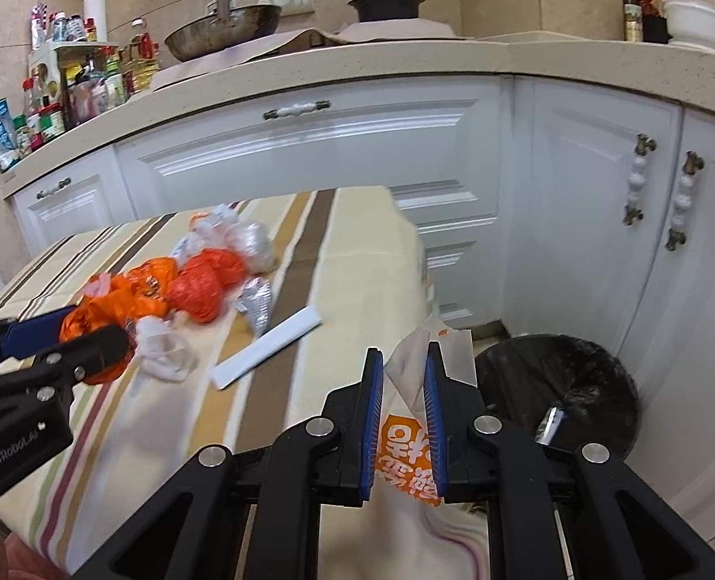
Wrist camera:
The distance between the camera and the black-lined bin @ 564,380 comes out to 49 centimetres.
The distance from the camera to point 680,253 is 28 centimetres.
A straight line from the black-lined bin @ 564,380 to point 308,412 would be 47 centimetres long.
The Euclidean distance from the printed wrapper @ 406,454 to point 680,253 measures 40 centimetres.
